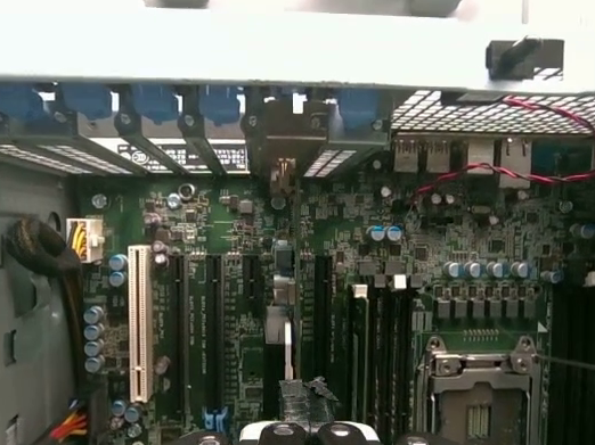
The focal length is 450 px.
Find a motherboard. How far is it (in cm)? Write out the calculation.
Position in the image: (371, 285)
Edge pixels: (84, 296), (550, 307)
Apparent size = √((550 - 84)² + (307 - 296)²) = 466 px
True size ≈ 27.3 cm
Depth = focal length · true size / apparent size = 450 · 27.3 / 466 = 26.4 cm
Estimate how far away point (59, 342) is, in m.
0.239
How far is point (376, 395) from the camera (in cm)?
26.1
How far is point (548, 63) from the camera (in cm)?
10.9
